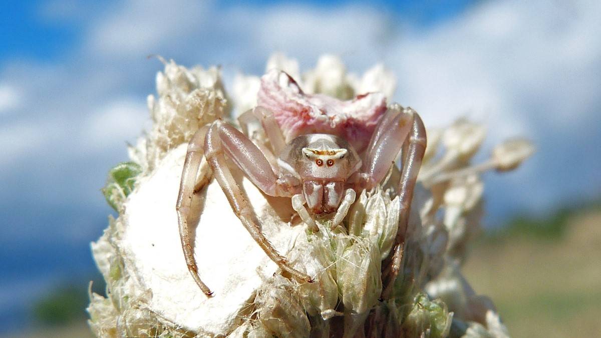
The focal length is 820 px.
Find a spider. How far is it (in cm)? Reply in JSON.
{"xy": [303, 167], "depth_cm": 3.6}
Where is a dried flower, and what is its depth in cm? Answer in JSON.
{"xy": [322, 253], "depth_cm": 3.5}
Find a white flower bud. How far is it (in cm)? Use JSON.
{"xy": [320, 271], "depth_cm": 3.5}
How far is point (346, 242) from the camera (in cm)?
3.5
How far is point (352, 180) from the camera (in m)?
0.037
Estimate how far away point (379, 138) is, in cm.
3.9
